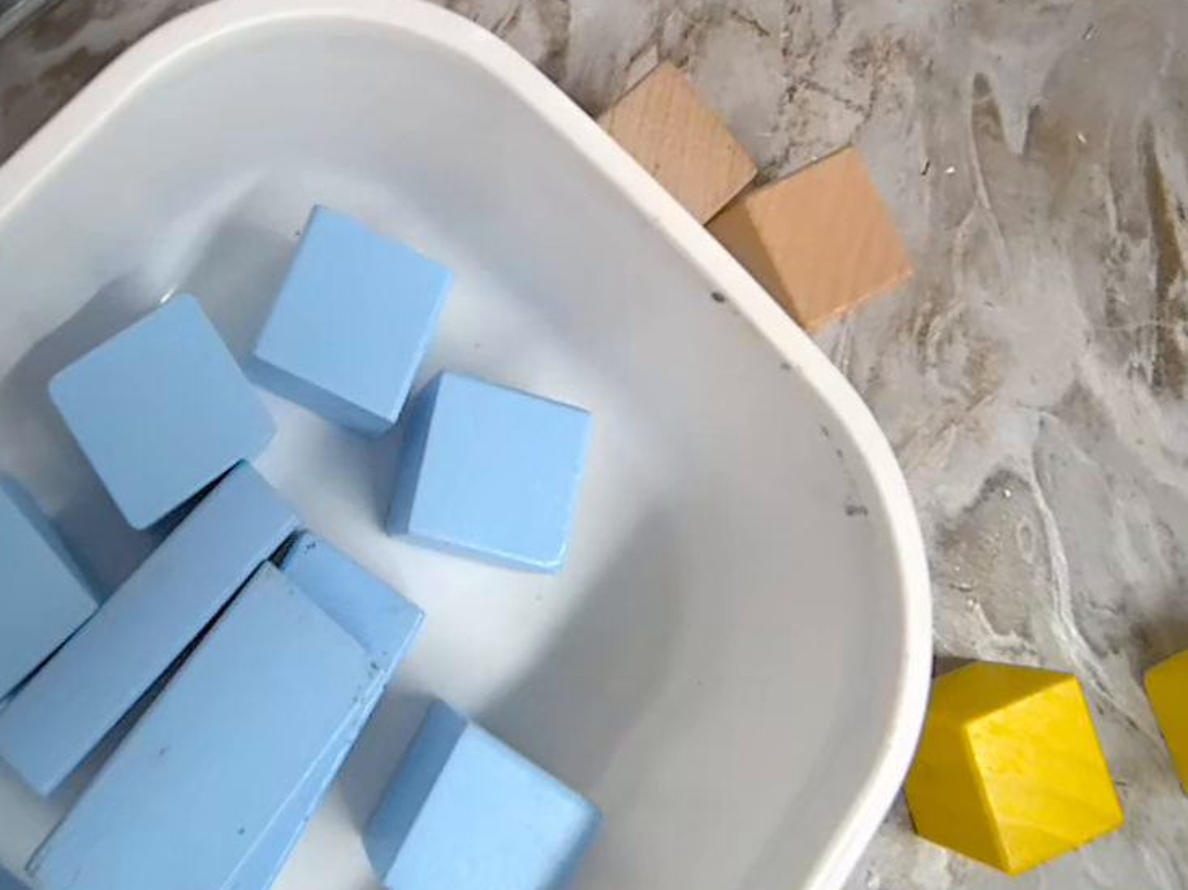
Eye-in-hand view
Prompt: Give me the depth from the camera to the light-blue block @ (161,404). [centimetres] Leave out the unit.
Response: 19.3

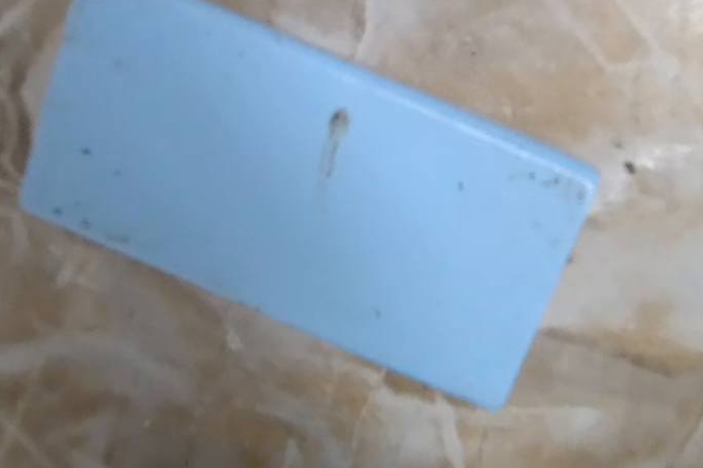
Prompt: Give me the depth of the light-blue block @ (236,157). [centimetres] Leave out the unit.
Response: 7.6

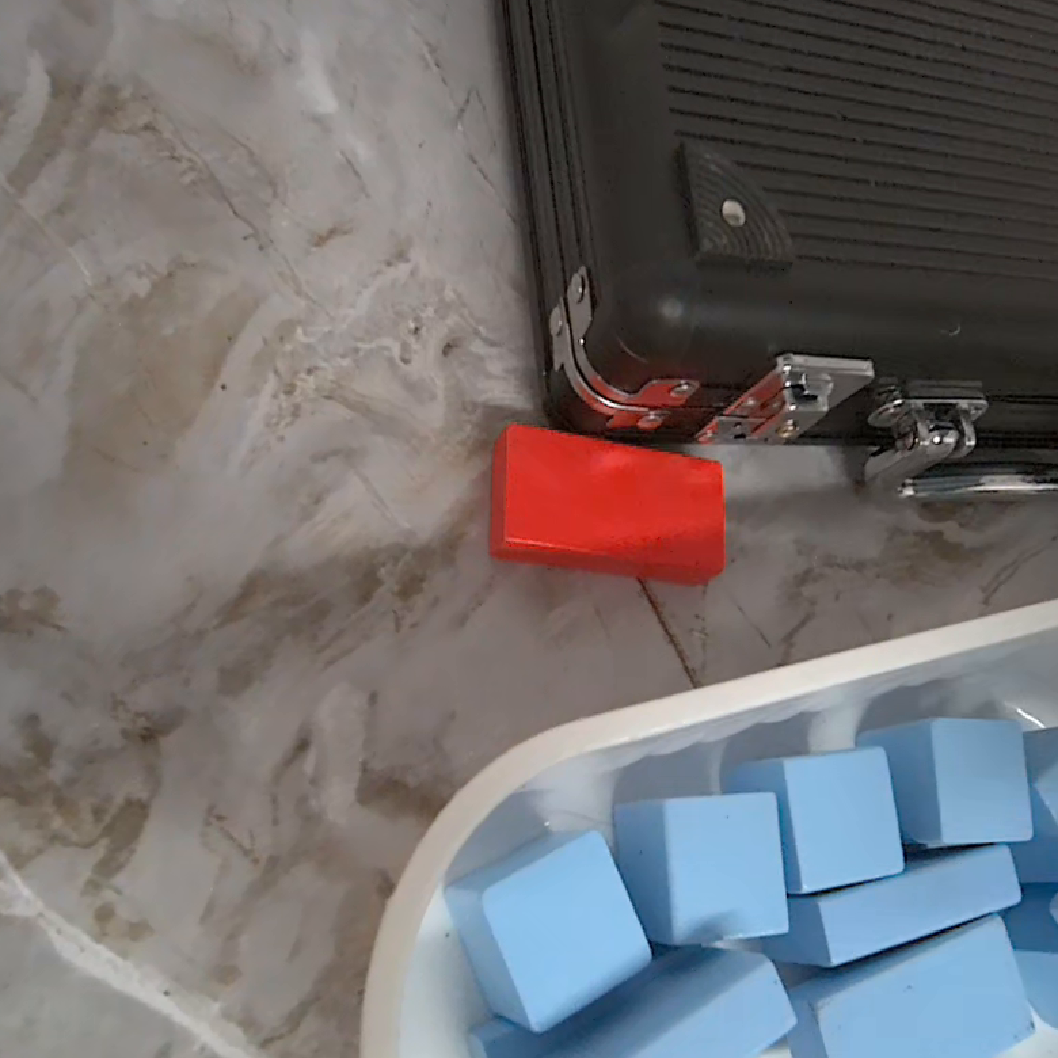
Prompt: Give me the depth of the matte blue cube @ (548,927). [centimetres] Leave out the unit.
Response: 18.8

